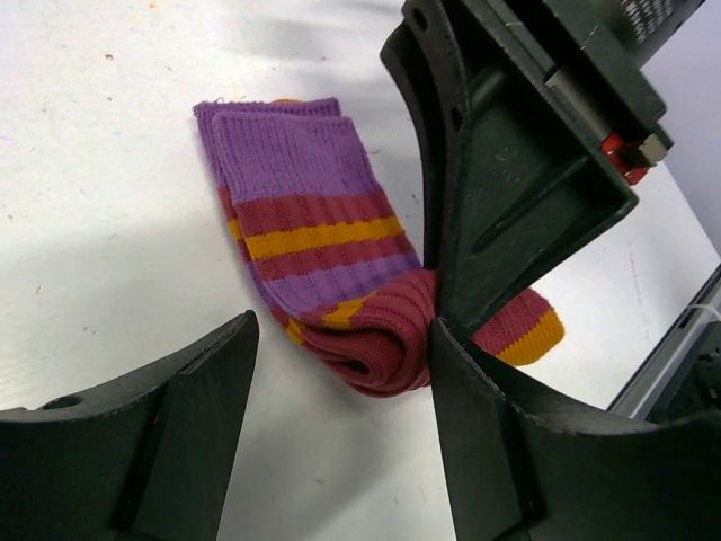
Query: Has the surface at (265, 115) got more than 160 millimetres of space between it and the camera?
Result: Yes.
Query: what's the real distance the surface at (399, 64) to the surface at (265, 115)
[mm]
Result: 67 millimetres.
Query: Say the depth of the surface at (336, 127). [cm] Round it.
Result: 22 centimetres.
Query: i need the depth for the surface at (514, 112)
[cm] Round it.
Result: 15 centimetres.
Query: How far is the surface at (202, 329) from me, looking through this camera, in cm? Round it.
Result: 17 centimetres.
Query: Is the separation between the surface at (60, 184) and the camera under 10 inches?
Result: Yes.
